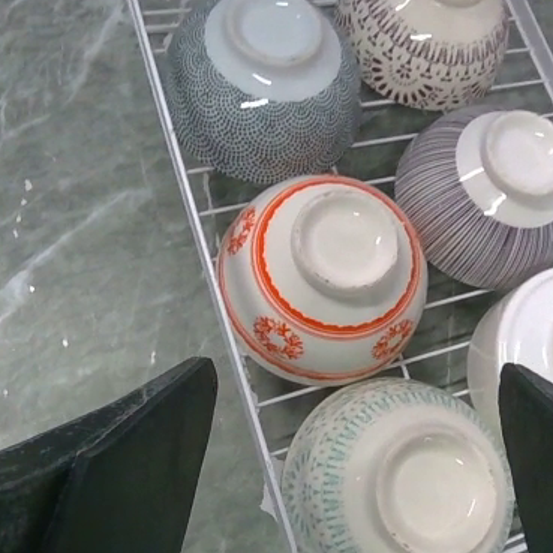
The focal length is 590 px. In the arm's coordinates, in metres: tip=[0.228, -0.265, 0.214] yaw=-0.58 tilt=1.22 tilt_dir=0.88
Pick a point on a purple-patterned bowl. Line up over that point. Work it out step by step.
Purple-patterned bowl: pixel (487, 189)
Going straight down, the gripper lands at: (270, 448)
Offset right in the picture ≈ 0.093 m
Offset up in the picture ≈ 0.126 m
Picture right, in the arm's axes = (cos(yaw), sin(yaw)) = (cos(-0.58), sin(-0.58)) = (0.836, -0.548)
Picture up, in the arm's axes = (-sin(yaw), cos(yaw)) = (0.548, 0.836)
Move = offset right · picture right + offset up · picture up = 0.093 · (0.836, -0.548) + 0.126 · (0.548, 0.836) = (0.147, 0.054) m
Target = tip + move = (0.228, -0.265) + (0.147, 0.054) = (0.375, -0.211) m
Length of the move = √(0.147² + 0.054²) = 0.157 m
Lined up before moving (within 0.02 m)? 0.157 ≥ 0.02, so no
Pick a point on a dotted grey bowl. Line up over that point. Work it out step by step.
Dotted grey bowl: pixel (258, 135)
Going straight down, the gripper lands at: (270, 448)
Offset right in the picture ≈ -0.024 m
Offset up in the picture ≈ 0.148 m
Picture right, in the arm's axes = (cos(yaw), sin(yaw)) = (cos(-0.58), sin(-0.58)) = (0.836, -0.548)
Picture up, in the arm's axes = (-sin(yaw), cos(yaw)) = (0.548, 0.836)
Move = offset right · picture right + offset up · picture up = -0.024 · (0.836, -0.548) + 0.148 · (0.548, 0.836) = (0.061, 0.137) m
Target = tip + move = (0.228, -0.265) + (0.061, 0.137) = (0.289, -0.128) m
Length of the move = √(0.061² + 0.137²) = 0.150 m
Lined up before moving (within 0.02 m)? 0.150 ≥ 0.02, so no
